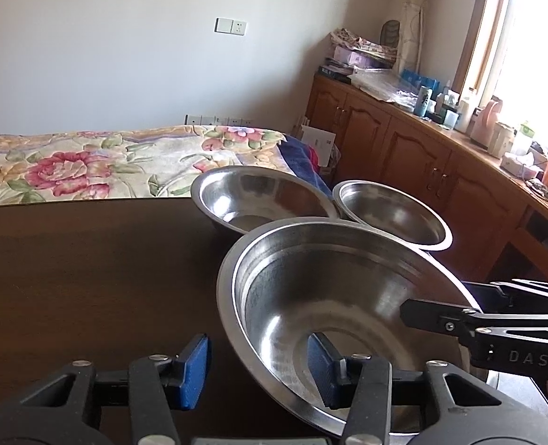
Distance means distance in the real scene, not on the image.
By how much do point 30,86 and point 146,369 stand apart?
2.070 meters

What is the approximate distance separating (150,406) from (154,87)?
2.026 m

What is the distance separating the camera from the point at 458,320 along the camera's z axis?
6.87 inches

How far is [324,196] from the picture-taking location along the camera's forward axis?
35.1 centimetres

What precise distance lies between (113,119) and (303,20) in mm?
1265

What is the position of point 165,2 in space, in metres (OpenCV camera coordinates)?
(-0.565, -1.206, 1.558)

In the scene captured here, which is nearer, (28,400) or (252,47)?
(28,400)

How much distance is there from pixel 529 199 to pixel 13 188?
1.554m

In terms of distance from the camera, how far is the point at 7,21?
121.9 cm

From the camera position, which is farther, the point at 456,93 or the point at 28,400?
the point at 456,93

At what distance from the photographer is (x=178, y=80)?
6.033ft

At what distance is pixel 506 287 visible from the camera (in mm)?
202

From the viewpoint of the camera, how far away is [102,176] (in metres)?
0.899

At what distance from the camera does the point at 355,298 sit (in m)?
0.238

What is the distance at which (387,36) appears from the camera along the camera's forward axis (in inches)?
78.84

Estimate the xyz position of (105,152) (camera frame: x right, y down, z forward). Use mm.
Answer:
(-543, -241, 1037)

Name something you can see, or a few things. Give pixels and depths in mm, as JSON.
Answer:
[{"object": "small bowl", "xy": [393, 216], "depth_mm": 386}, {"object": "dark wooden table", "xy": [24, 287], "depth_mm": 209}, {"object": "large bowl", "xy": [306, 291], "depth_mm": 233}, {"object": "floral bed", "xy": [71, 164], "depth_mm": 922}, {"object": "medium bowl", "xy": [259, 197], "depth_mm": 346}]

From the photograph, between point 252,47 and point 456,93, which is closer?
point 456,93
